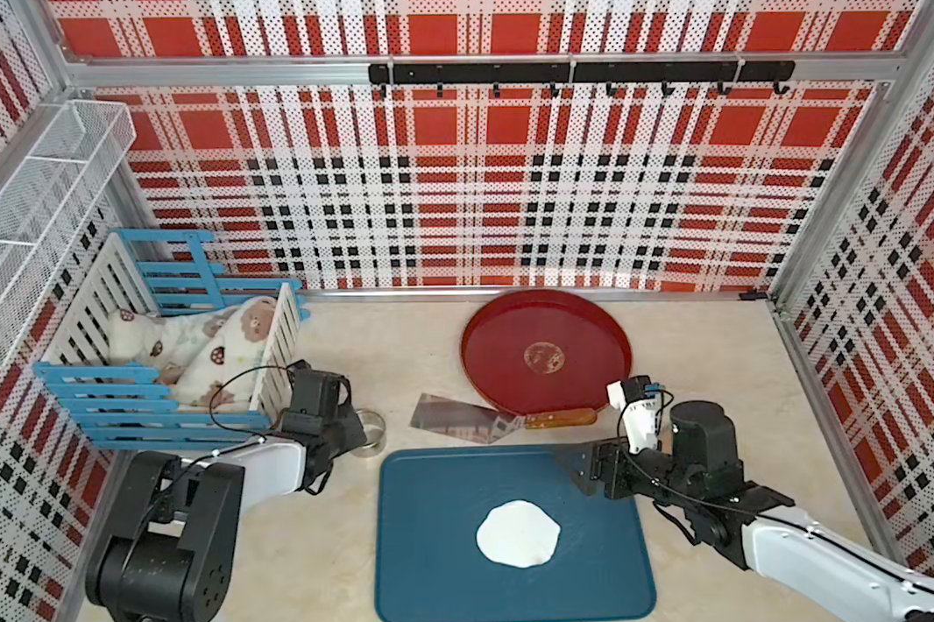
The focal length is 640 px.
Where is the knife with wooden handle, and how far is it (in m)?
(487, 425), 1.053 m
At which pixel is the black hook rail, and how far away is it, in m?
(720, 74), 0.905 m
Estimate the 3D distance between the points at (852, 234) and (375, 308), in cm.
83.9
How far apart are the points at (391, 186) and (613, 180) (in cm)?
38.5
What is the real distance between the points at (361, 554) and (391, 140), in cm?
64.3
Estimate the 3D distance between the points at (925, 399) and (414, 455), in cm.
74.8
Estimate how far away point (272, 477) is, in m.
0.655
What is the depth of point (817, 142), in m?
1.027
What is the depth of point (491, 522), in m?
0.935
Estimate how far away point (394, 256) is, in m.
1.250
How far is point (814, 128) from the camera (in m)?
1.007
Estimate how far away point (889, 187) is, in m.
0.982
